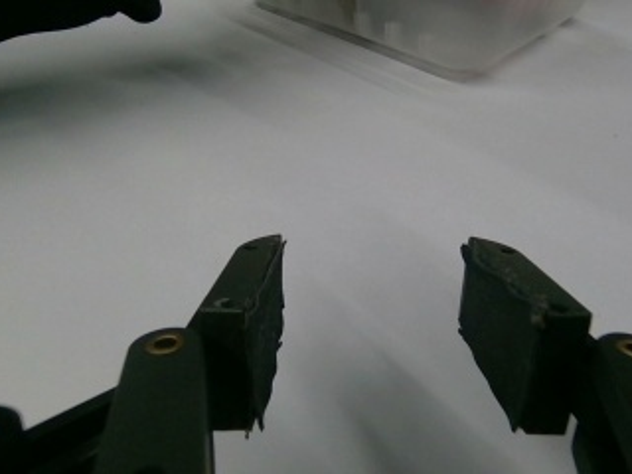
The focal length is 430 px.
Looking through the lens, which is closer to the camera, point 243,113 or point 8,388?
point 8,388

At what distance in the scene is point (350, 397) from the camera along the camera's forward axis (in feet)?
0.413

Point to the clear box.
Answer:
[427,30]

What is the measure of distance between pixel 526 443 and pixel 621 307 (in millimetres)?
58

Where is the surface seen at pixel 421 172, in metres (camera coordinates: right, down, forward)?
(0.047, -0.028, 0.187)

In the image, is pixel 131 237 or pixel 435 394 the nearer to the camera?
pixel 435 394

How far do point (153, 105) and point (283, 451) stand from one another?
0.206m

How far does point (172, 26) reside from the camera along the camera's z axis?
12.75 inches

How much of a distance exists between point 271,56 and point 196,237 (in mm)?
154

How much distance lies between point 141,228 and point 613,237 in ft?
0.607

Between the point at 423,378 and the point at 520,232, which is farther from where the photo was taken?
the point at 520,232

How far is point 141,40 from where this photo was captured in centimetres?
31.3

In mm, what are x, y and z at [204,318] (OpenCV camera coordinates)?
(-18, 13, 71)

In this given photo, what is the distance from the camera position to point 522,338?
0.071 metres

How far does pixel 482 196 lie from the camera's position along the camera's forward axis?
0.173 meters

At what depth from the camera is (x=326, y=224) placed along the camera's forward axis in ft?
0.568

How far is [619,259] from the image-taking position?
0.479 feet

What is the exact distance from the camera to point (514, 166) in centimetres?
18.3
